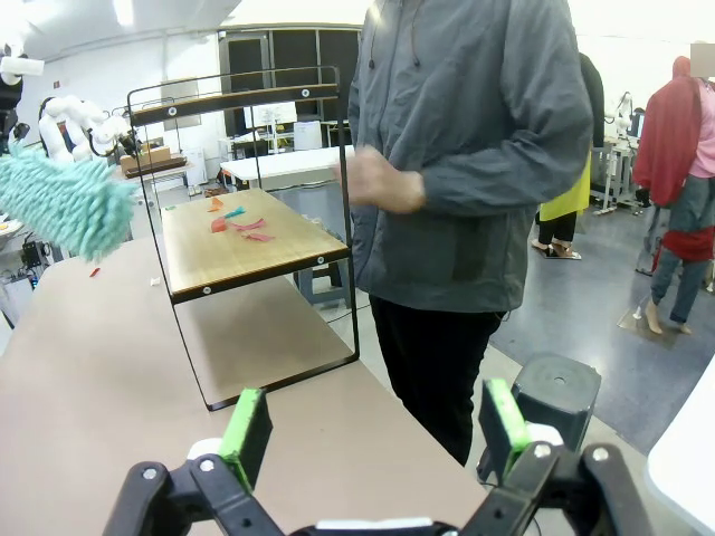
1. camera to the spot at (427, 73) distance pls
[A] 80 cm
[B] 52 cm
[C] 124 cm
[D] 34 cm
B
2. Compare the depth of the spot at (149, 482) and the spot at (575, 273). Which is farther?
[A] the spot at (575, 273)
[B] the spot at (149, 482)
A
3. Camera distance of the spot at (695, 178)?
[A] 293 cm
[B] 140 cm
B
4. Where along the depth axis is the spot at (43, 181), counting from the camera?
[A] 58 cm
[B] 37 cm
B
